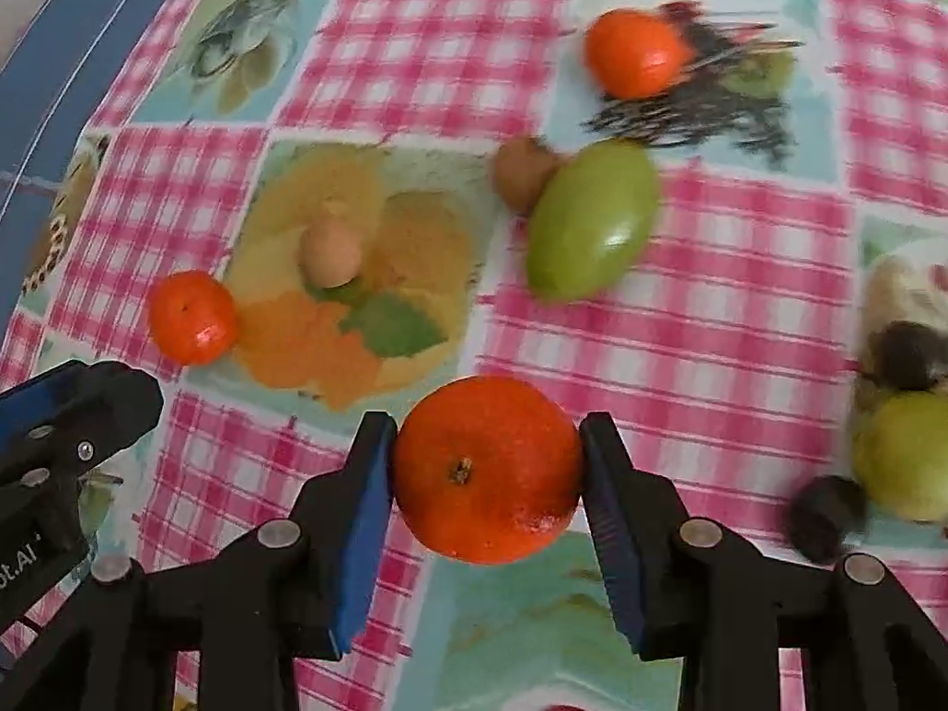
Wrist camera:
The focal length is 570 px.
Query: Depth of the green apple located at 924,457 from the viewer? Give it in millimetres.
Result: It's 114 millimetres away.
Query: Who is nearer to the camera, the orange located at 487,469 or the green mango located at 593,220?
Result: Should be the orange.
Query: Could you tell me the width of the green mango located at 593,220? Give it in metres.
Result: Maybe 0.035 metres.
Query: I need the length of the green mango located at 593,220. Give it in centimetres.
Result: I'd say 5.5 centimetres.
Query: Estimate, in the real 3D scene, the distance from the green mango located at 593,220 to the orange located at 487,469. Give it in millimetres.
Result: ~86 millimetres
